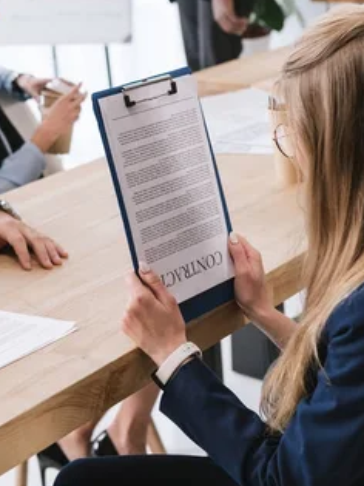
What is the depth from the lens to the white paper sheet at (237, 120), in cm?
234.8
